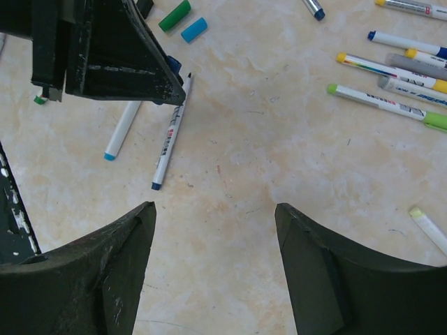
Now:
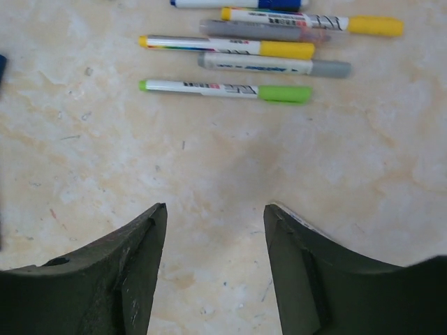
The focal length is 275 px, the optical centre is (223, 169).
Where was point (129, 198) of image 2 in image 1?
[290, 173]
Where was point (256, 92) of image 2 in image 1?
[424, 115]
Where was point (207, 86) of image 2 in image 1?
[386, 101]
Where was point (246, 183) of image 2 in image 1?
[394, 186]
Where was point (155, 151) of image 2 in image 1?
[324, 140]
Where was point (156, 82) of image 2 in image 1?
[344, 88]
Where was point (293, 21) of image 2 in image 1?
out of view
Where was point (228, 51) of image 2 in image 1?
[407, 80]
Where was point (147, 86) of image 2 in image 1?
[336, 89]
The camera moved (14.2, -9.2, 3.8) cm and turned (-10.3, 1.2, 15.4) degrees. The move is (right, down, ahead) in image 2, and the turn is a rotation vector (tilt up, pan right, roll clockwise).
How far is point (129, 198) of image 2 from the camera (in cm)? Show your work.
Match in image 1: (290, 173)
Lens distortion: small
Without the rotation = (290, 173) rotated by (10.3, -1.2, -15.4) degrees = (277, 106)
Shift in x = 277 - 129 = 148 px
Pixels from centre = 277 - 223 = 54 px
Depth = (focal length * move right - pixels from centre * move ahead) / shift = (275 * 14.2 - 54 * 3.8) / 148 = (3905 - 205.2) / 148 = 3699.8 / 148 = 25.0 cm
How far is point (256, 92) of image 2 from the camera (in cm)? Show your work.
Match in image 1: (424, 115)
Lens distortion: small
Without the rotation = (424, 115) rotated by (10.3, -1.2, -15.4) degrees = (400, 8)
Shift in x = 400 - 256 = 144 px
Pixels from centre = 400 - 223 = 177 px
Depth = (focal length * move right - pixels from centre * move ahead) / shift = (275 * 14.2 - 177 * 3.8) / 144 = (3905 - 672.6) / 144 = 3232.4 / 144 = 22.4 cm
